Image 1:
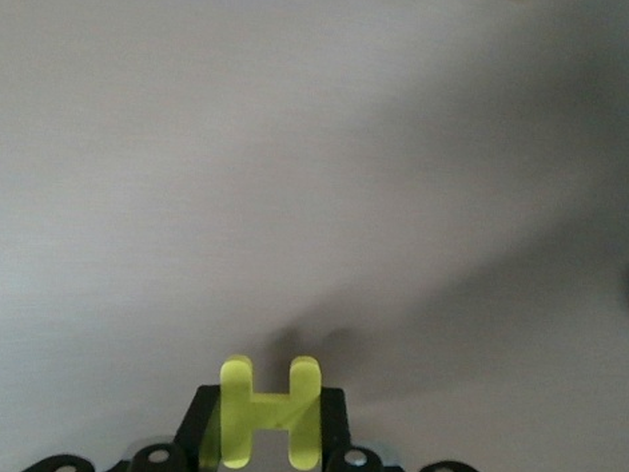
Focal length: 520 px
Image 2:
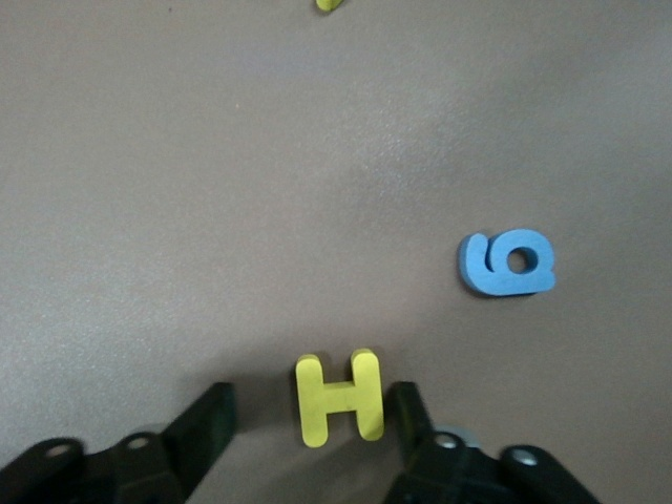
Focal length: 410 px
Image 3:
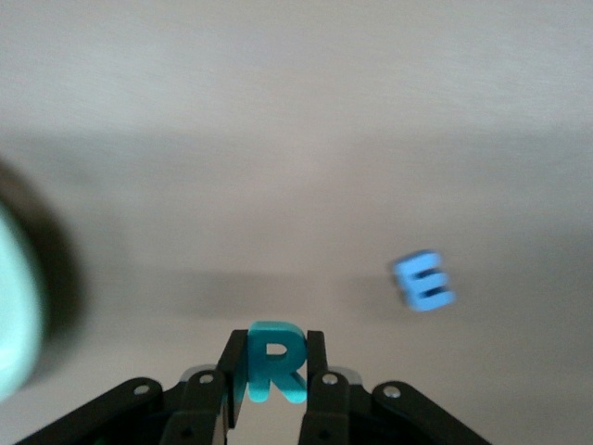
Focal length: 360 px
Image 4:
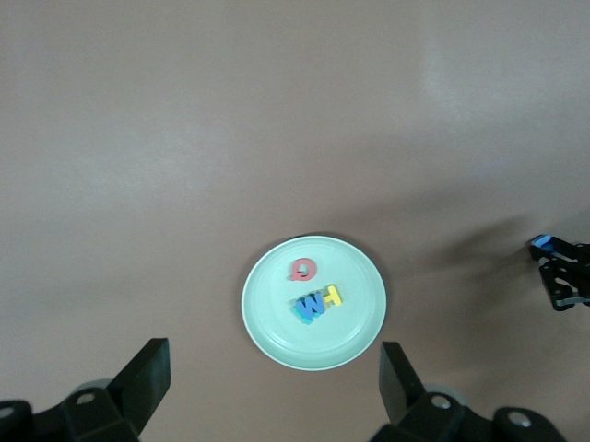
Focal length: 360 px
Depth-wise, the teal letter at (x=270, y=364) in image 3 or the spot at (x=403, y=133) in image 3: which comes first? The teal letter at (x=270, y=364) in image 3.
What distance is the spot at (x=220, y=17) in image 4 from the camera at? 44.5 centimetres.
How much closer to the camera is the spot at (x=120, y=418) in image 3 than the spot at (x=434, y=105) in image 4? 37.6 centimetres.
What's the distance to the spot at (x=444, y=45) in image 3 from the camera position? 18.9 centimetres.
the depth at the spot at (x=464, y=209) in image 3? 21.3 centimetres.
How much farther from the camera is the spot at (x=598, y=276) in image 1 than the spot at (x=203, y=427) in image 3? 9.4 centimetres.
